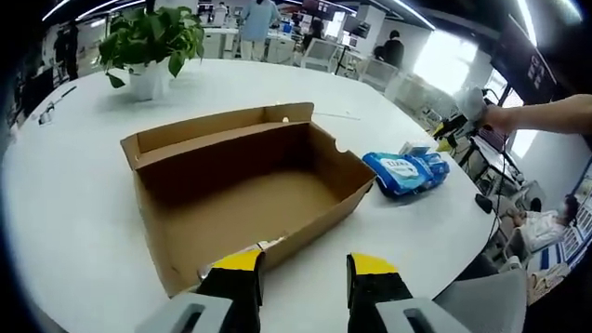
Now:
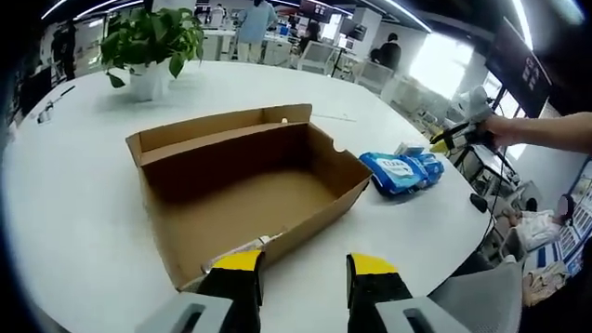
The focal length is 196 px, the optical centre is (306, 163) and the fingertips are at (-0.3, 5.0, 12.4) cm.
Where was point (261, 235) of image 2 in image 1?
[259, 240]
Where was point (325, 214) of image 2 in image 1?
[328, 217]
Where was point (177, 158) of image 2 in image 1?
[175, 159]
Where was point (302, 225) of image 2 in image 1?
[304, 229]
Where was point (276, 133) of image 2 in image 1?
[277, 133]
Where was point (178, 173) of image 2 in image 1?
[176, 175]
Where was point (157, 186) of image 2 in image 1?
[153, 189]
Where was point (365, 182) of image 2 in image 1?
[369, 184]
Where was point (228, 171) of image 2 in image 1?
[227, 172]
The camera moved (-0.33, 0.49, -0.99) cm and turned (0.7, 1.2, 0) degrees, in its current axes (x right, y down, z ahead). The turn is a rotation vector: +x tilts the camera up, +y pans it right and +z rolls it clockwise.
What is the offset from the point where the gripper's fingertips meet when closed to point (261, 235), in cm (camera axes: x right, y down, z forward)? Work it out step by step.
Match in image 1: (259, 240)
Lens distortion: small
With the camera's turn undone = (259, 240) rotated by (-0.7, -1.2, 0) degrees = (254, 243)
Shift in y = 243 - 235 = 8 px, too small to triangulate
Estimated depth ~ 25.3 cm
Right of the camera ~ -6.2 cm
Down from the camera ~ 9.9 cm
Offset = (right, down, depth) - fingertips = (-6.2, 9.9, 25.3) - (-0.3, 5.0, 12.4) = (-5.9, 4.9, 12.9) cm
Between the fingers? no
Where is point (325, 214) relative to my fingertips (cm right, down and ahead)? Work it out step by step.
Match in image 1: (328, 217)
Lens distortion: small
With the camera's turn undone = (328, 217) rotated by (-0.7, -1.2, 0) degrees = (324, 219)
Shift in y = 219 - 214 = 5 px, too small to triangulate
Estimated depth ~ 23.4 cm
Right of the camera ~ 2.4 cm
Down from the camera ~ 6.3 cm
Offset = (right, down, depth) - fingertips = (2.4, 6.3, 23.4) - (-0.3, 5.0, 12.4) = (2.7, 1.3, 11.0) cm
Between the fingers? no
